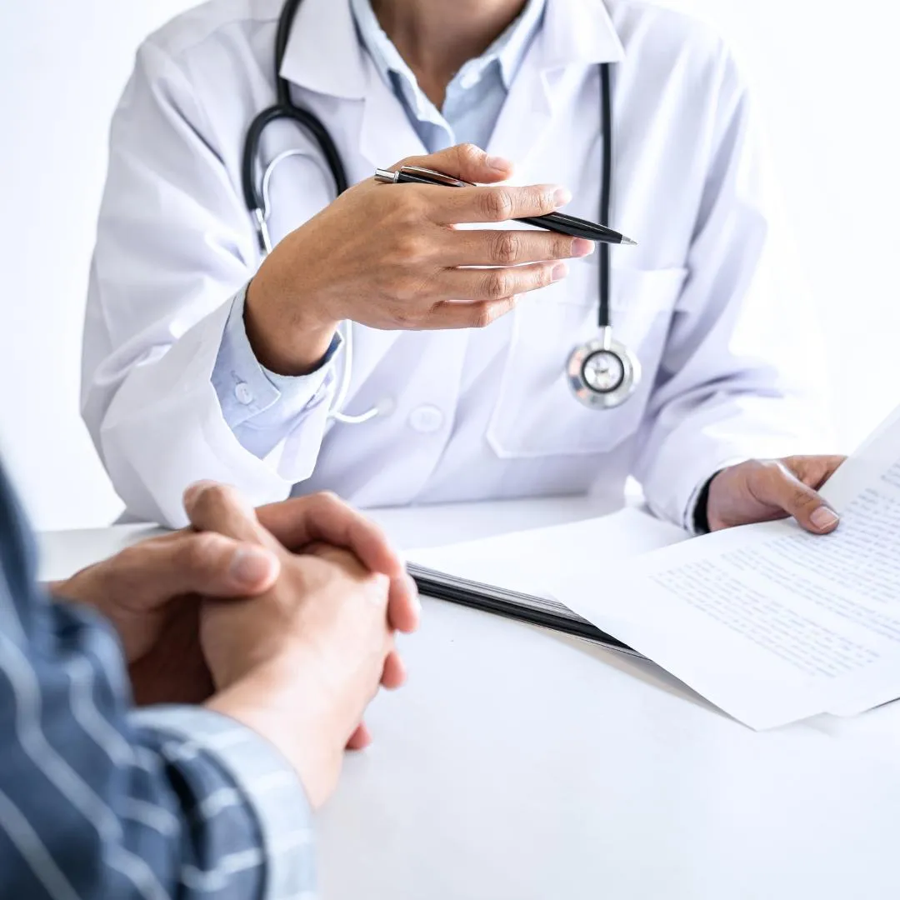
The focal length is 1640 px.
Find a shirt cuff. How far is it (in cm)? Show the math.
Position in the image: (257, 380)
Endpoints: (216, 357), (317, 400)
Size in pixels = sqrt((317 - 216)**2 + (400 - 357)**2) = 110 px
Physical size ~ 6.1 cm
Distance = focal length * physical size / size in pixels = 1640 * 6.1 / 110 = 90.9 cm
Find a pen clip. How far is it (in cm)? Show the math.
Position in the image: (436, 177)
Endpoints: (401, 167), (473, 187)
Size in pixels = sqrt((473 - 401)**2 + (187 - 167)**2) = 75 px
Physical size ~ 3.8 cm
Distance = focal length * physical size / size in pixels = 1640 * 3.8 / 75 = 83.1 cm
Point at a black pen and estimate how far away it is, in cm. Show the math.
Position in the image: (541, 222)
Endpoints: (375, 169), (637, 243)
Size in pixels = sqrt((637 - 375)**2 + (243 - 169)**2) = 272 px
Physical size ~ 13.4 cm
Distance = focal length * physical size / size in pixels = 1640 * 13.4 / 272 = 80.8 cm
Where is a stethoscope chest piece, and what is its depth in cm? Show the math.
Position in the image: (603, 372)
Endpoints: (598, 408), (607, 328)
Size in pixels = sqrt((607 - 598)**2 + (408 - 328)**2) = 81 px
Physical size ~ 5.0 cm
Distance = focal length * physical size / size in pixels = 1640 * 5.0 / 81 = 101.2 cm
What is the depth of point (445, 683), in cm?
73.3
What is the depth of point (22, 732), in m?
0.51
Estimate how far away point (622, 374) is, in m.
1.02
